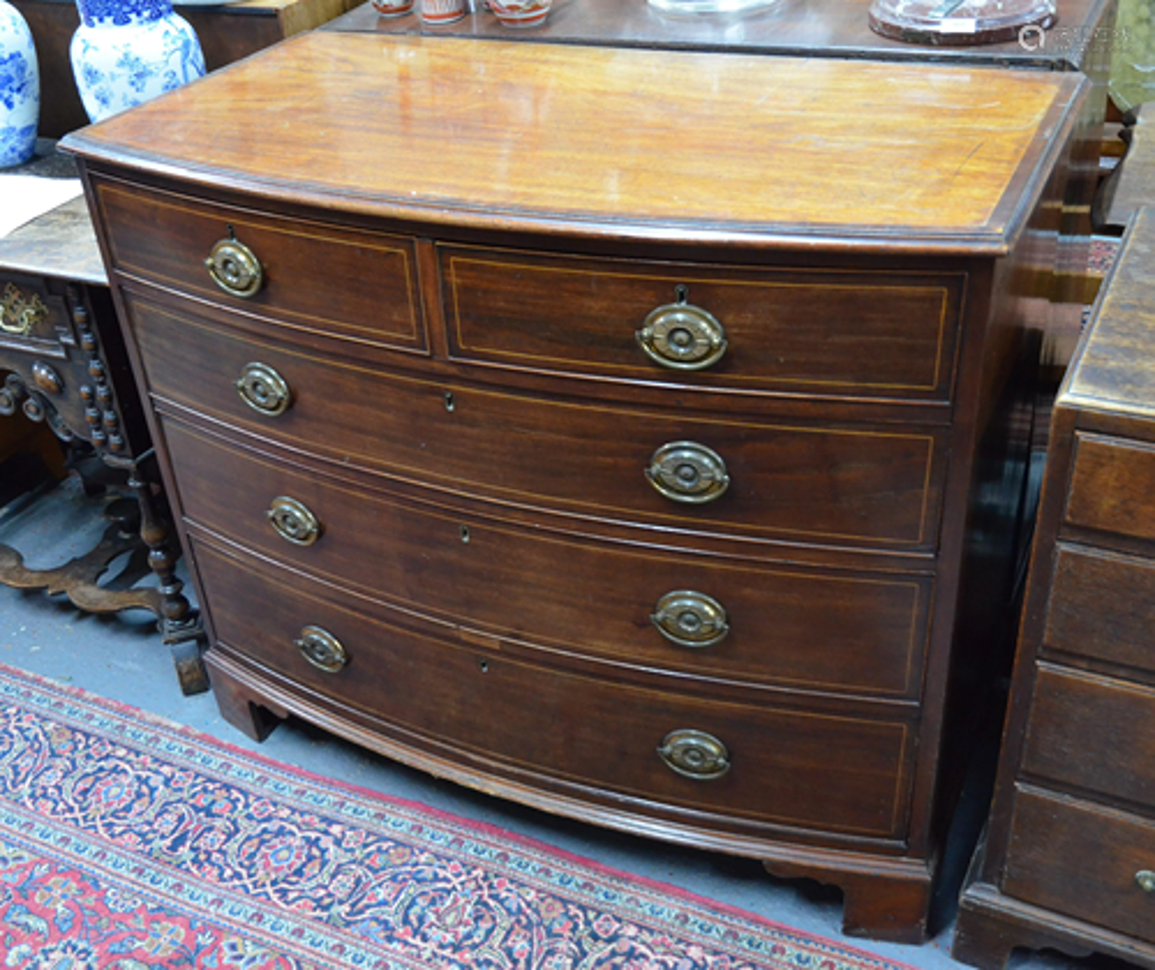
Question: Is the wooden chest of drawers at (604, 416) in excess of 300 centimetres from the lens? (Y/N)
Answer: N

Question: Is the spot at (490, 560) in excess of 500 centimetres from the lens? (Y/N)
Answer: N

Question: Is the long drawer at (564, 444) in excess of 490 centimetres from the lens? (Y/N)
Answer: N

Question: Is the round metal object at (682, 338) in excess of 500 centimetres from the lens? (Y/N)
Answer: N

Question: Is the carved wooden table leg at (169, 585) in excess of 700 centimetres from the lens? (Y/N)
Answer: N

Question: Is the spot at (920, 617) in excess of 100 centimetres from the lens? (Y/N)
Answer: Y

